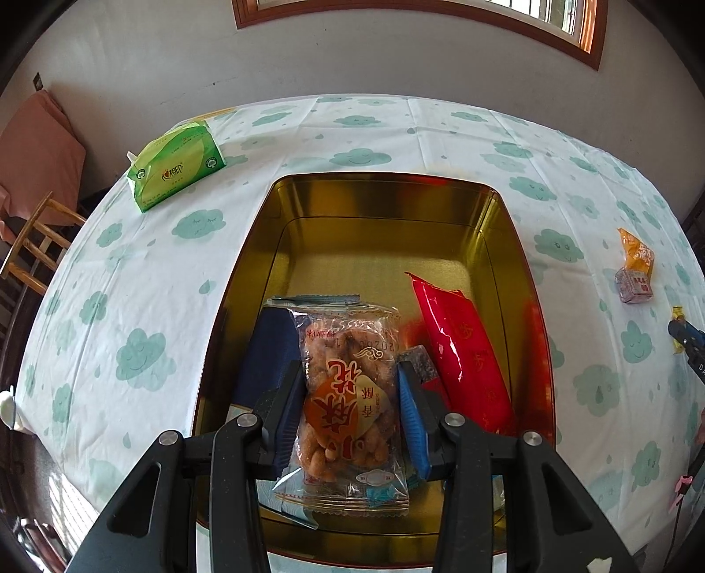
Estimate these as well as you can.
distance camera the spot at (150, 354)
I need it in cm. 17.7 centimeters
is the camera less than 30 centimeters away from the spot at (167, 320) yes
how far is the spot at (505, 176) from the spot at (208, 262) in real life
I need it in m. 0.339 meters
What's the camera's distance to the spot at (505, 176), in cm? 26.6 centimeters
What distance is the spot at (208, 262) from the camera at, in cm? 21.9 centimeters
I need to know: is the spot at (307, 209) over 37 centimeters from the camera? no
